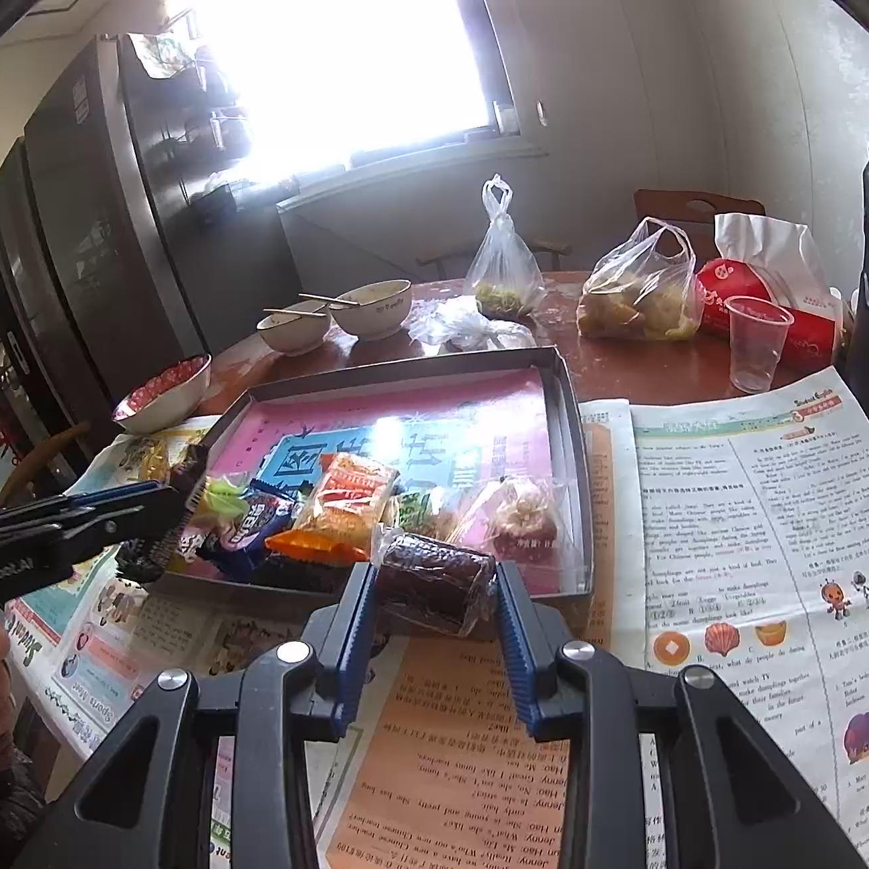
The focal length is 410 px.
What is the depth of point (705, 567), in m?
0.18
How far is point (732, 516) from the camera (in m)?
0.20
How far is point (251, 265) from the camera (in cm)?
105.6
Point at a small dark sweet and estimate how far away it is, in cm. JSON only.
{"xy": [432, 583], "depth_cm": 11.0}
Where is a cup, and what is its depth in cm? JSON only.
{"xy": [759, 327], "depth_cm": 24.8}
